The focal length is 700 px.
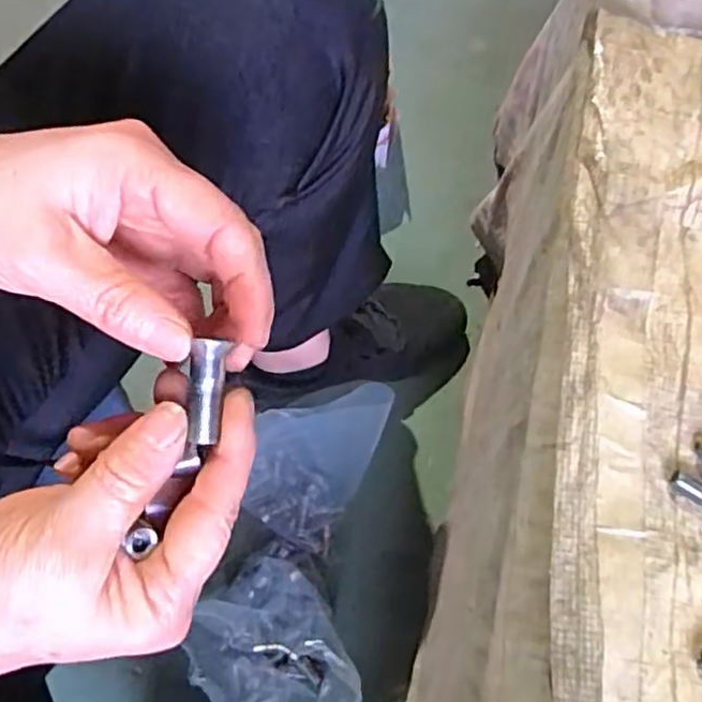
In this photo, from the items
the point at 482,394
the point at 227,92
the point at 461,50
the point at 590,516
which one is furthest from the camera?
the point at 461,50

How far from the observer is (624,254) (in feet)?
1.272

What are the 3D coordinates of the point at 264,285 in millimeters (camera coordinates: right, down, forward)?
(-28, -21, 220)

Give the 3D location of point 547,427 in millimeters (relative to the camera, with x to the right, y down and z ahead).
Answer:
(109, 42, 393)

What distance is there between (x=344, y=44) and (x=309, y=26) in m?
0.020

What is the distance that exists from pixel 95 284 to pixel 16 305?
20.4cm

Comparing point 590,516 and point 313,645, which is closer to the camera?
point 590,516

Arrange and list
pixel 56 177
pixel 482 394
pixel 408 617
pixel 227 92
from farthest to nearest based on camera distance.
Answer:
pixel 408 617 → pixel 482 394 → pixel 227 92 → pixel 56 177

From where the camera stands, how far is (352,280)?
535mm

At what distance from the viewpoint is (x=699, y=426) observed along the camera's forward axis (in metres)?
0.375

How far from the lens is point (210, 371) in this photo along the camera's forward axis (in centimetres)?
22.4

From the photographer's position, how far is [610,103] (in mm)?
410

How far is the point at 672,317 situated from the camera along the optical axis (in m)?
0.380

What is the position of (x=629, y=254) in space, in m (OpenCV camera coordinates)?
(0.153, -0.053, 0.387)

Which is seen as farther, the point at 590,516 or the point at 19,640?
the point at 590,516

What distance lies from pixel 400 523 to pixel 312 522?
108mm

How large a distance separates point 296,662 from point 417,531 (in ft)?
0.554

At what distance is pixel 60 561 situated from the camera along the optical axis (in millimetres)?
204

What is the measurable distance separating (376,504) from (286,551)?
11.3cm

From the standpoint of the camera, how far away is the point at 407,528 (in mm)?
693

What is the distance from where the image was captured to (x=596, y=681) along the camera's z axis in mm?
330

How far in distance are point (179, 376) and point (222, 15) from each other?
6.85 inches

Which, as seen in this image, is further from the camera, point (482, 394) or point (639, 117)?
point (482, 394)
